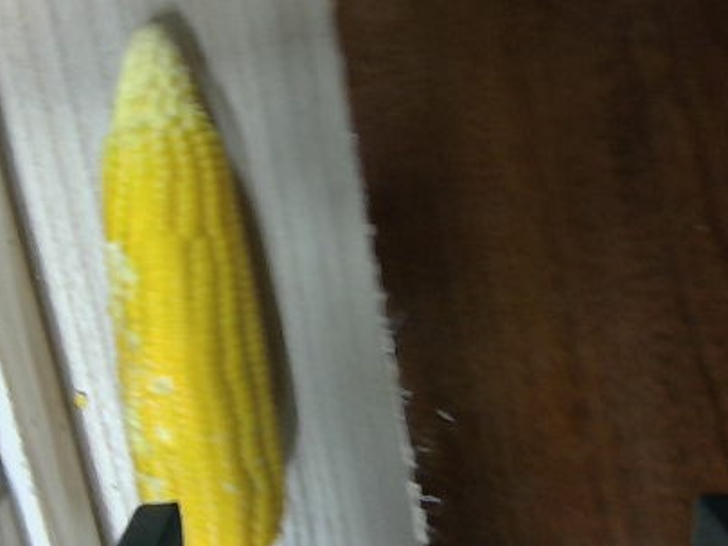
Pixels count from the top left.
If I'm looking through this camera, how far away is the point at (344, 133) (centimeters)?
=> About 31.7 cm.
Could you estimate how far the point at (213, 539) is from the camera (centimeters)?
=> About 31.1 cm.
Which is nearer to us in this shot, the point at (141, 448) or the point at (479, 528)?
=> The point at (479, 528).
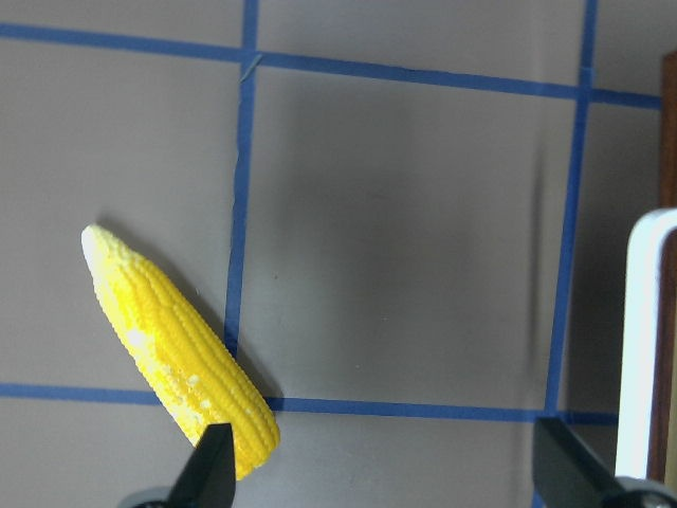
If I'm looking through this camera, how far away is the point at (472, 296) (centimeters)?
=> About 36.3 cm.
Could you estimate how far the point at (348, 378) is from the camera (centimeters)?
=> About 35.8 cm.
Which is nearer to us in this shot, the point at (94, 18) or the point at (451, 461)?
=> The point at (94, 18).
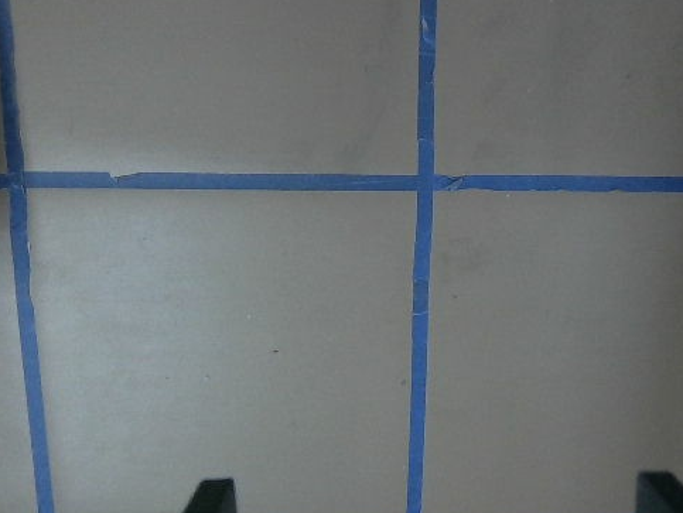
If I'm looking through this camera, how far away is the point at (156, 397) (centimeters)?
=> About 43.3 cm.
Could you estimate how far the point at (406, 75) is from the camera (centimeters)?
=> About 39.3 cm.
